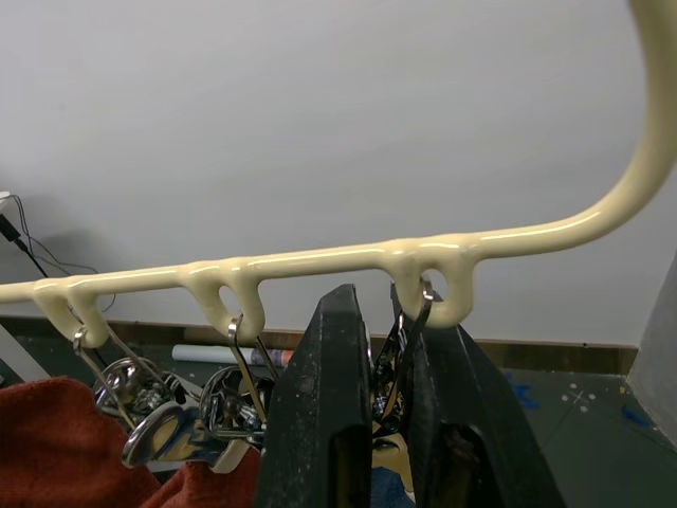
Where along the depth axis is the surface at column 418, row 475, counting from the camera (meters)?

Looking through the camera, the surface at column 418, row 475 is about 0.070 m away.

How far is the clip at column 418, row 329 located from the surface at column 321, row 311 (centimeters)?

As the crow flies, the clip at column 418, row 329 to the surface at column 321, row 311 is 1.9 cm.

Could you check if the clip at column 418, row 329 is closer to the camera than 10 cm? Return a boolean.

True

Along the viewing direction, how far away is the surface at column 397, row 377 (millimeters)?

The camera is separated from the surface at column 397, row 377 by 78 mm.

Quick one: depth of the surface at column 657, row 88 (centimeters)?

The surface at column 657, row 88 sits 6.1 cm from the camera.

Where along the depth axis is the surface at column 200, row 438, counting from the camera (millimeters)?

From the viewpoint of this photo, the surface at column 200, row 438 is 99 mm away.

